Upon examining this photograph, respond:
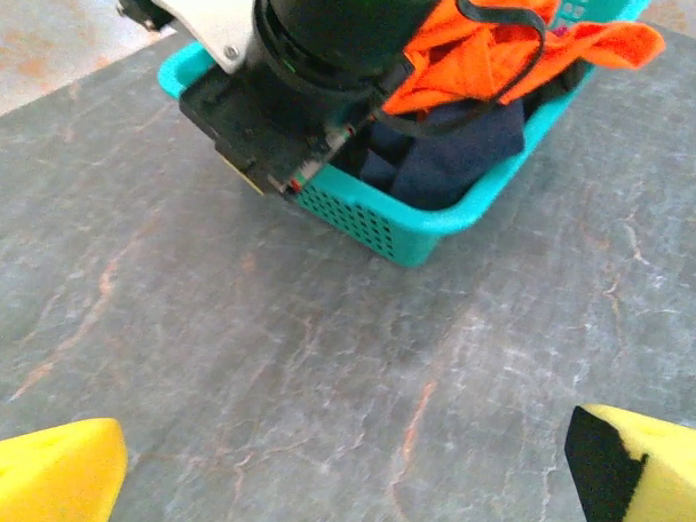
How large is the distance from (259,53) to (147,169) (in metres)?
0.29

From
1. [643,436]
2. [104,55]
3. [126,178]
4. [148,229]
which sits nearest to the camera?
[643,436]

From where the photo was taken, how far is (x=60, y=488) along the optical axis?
0.241 feet

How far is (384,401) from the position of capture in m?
0.30

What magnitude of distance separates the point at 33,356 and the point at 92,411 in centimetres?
6.8

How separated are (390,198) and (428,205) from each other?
0.03 meters

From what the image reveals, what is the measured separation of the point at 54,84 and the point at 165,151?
189 mm

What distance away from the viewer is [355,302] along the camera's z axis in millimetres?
338

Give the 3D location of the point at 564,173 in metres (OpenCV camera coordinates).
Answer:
(0.196, -0.079, 0.409)

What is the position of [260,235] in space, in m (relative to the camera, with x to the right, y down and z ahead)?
(-0.073, -0.022, 0.375)

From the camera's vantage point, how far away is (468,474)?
10.67 inches

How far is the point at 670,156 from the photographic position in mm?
419

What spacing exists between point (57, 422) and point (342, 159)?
0.26 metres

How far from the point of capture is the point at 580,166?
413 mm

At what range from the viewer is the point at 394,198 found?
0.28 m

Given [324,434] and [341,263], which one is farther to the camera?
[341,263]

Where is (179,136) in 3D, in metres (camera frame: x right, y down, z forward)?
(-0.169, -0.124, 0.445)

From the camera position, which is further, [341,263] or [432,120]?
[341,263]

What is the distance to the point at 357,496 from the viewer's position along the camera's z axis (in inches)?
10.44

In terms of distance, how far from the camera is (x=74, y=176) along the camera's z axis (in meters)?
0.42

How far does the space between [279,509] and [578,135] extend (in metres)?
0.41

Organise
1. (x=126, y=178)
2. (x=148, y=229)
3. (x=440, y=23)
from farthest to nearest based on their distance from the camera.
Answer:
(x=126, y=178) → (x=148, y=229) → (x=440, y=23)

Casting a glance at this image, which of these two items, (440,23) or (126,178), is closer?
(440,23)
